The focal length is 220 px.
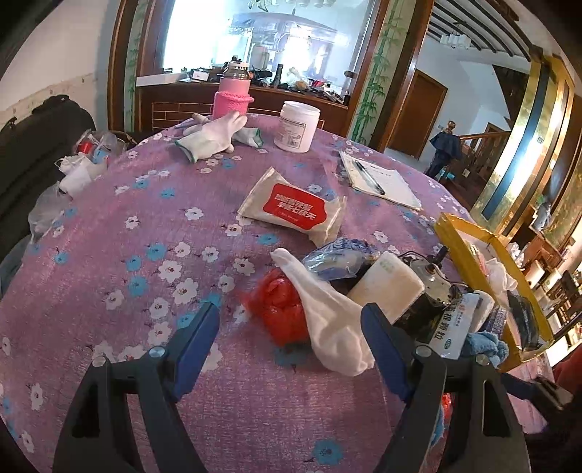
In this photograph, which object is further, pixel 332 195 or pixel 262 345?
pixel 332 195

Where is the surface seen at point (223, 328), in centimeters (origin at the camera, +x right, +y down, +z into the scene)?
(-5.2, 6.5, 16.2)

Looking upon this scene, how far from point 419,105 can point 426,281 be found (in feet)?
17.078

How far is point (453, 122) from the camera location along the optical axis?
220.8 cm

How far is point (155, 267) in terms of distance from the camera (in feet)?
0.600

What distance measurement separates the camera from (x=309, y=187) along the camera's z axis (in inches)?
14.20

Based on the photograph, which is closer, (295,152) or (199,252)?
(199,252)

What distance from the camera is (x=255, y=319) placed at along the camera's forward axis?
17.4cm

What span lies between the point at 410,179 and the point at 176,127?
62.7 centimetres

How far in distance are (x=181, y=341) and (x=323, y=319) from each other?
93mm

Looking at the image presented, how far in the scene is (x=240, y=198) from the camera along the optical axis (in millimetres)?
294

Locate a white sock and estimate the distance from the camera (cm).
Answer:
[327, 309], 14.4 cm

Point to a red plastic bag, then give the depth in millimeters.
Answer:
(280, 302), 161 millimeters

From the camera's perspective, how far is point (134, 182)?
26.3 centimetres

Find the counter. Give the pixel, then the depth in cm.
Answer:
(109, 226), 19.8 cm

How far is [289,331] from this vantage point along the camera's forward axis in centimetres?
15.4

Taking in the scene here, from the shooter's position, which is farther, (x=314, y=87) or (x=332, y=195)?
(x=314, y=87)

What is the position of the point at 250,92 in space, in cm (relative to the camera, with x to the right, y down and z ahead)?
(-19.5, -75.6, 90.7)

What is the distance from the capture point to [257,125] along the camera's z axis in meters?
0.496

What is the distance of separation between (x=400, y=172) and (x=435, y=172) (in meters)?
2.863
